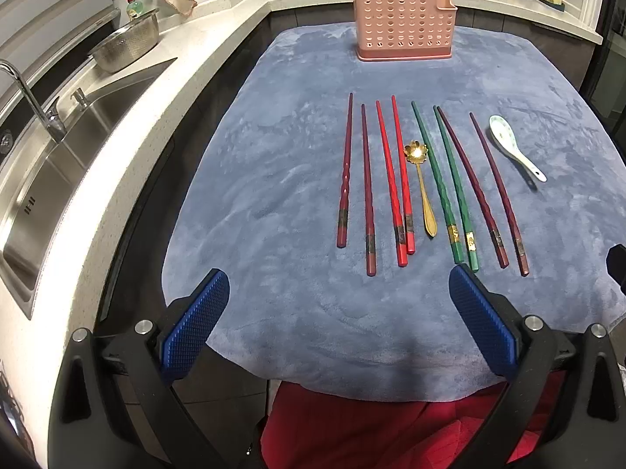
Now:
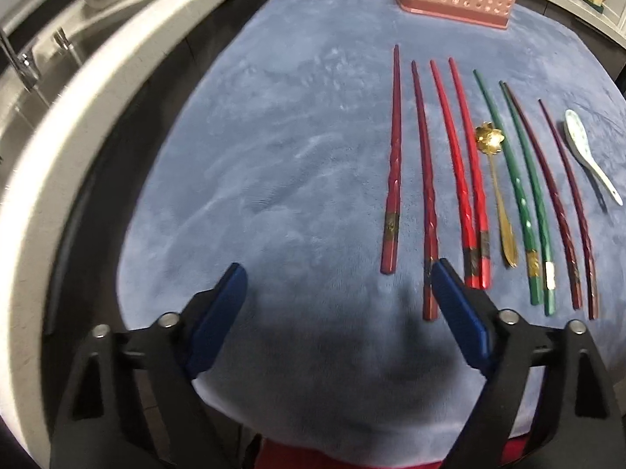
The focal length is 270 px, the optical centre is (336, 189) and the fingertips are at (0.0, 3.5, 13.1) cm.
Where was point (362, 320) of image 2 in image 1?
[326, 277]
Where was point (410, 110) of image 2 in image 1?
[358, 141]
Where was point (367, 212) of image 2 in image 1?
[327, 211]
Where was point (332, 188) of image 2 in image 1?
[305, 198]
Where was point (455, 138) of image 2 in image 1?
[389, 155]
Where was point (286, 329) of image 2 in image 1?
[279, 285]
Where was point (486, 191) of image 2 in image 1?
[413, 188]
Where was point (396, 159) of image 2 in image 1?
[345, 176]
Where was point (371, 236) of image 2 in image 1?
[330, 225]
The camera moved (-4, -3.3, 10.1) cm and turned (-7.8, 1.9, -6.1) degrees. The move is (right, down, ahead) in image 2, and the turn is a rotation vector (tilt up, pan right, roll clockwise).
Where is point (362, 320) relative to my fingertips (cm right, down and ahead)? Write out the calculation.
Match in image 1: (326, 277)
Lens distortion: too large to triangulate
Depth by eye ~ 14.6 cm
Right of the camera ~ 1.6 cm
Down from the camera ~ 7.8 cm
From the fingertips = (right, down, depth) - fingertips = (1.6, 7.8, 14.6) - (0.0, 3.5, 13.1) = (1.6, 4.3, 1.5) cm
Would the fingertips close on that exact spot? no
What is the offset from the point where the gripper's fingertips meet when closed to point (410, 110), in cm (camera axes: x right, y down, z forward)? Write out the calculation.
Match in image 1: (358, 141)
Lens distortion: too large to triangulate
Depth by eye ~ 22.2 cm
Right of the camera ~ 6.4 cm
Down from the camera ~ -6.9 cm
From the fingertips = (right, down, depth) - fingertips = (6.4, -6.9, 22.2) - (0.0, 3.5, 13.1) = (6.4, -10.4, 9.1) cm
Would the fingertips close on that exact spot? no
